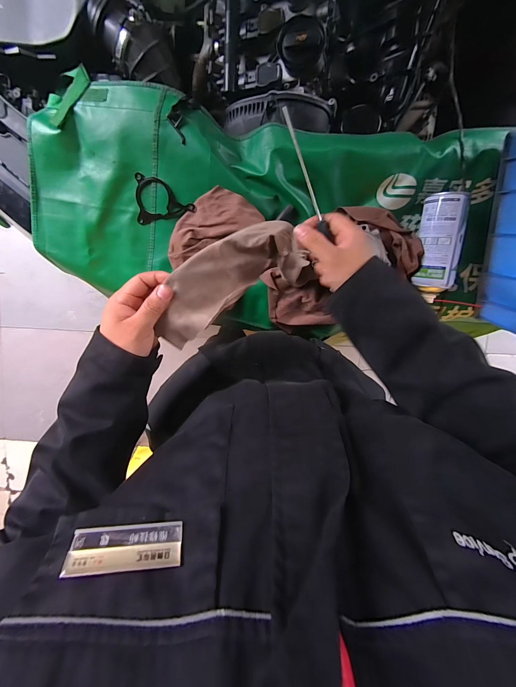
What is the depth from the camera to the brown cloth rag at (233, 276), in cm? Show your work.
Edge pixels: (156, 334), (305, 254)
Real span parallel to the image plane ≈ 22.5 cm
Apparent span = √((305 - 156)² + (334 - 254)²) = 169 px
Focal length ≈ 280 px
Depth = focal length × real span / apparent span = 280 × 22.5 / 169 = 37.3 cm
